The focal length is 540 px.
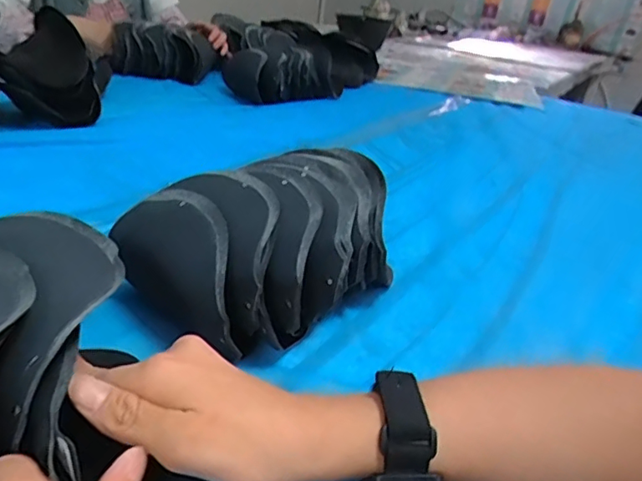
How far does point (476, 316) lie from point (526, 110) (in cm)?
109.6

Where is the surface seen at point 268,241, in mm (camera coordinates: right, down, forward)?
(-34, 1, 353)

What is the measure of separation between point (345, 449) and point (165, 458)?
0.082 m

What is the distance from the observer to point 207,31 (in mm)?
1311

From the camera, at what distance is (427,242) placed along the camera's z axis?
22.89 inches

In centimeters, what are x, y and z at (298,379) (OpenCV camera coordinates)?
(-1.6, 9.5, 36.8)

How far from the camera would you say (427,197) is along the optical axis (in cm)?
70.7

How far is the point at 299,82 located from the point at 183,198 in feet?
2.620

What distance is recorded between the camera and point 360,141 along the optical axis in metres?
0.959

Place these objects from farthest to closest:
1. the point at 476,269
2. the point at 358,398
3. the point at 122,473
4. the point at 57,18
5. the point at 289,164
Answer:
the point at 57,18 → the point at 476,269 → the point at 289,164 → the point at 358,398 → the point at 122,473

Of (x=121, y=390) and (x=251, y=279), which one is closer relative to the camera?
(x=121, y=390)

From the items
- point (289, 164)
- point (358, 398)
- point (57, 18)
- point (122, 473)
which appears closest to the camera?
point (122, 473)

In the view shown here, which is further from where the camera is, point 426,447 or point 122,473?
point 426,447

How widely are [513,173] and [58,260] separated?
797 millimetres

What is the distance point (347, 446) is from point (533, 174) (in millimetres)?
832

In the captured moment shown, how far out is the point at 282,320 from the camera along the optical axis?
37.3 centimetres

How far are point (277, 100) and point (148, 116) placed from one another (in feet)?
0.939

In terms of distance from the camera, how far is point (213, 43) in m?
1.329

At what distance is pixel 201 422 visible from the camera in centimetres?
23.6

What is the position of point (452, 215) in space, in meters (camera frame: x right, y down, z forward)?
(0.162, -0.031, 0.660)

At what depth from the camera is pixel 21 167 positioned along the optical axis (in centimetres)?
65.3

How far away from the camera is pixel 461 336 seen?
43.3 cm

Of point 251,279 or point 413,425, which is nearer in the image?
point 413,425
